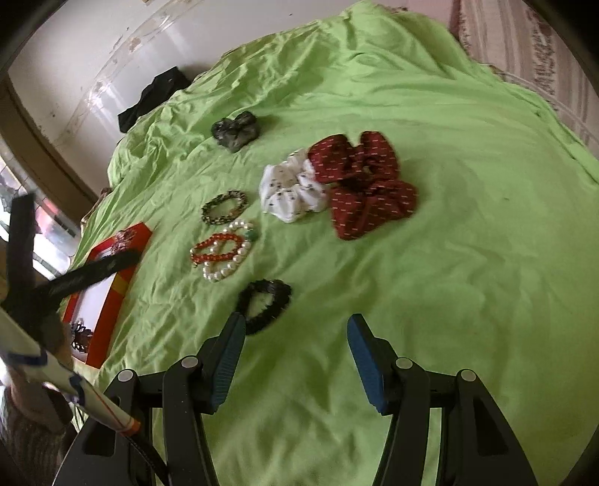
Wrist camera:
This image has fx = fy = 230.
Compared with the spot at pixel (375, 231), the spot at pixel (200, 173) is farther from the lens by 23.1 cm.
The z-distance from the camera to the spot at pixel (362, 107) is 30.4 cm.
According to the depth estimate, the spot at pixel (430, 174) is 18.1 cm from the camera.
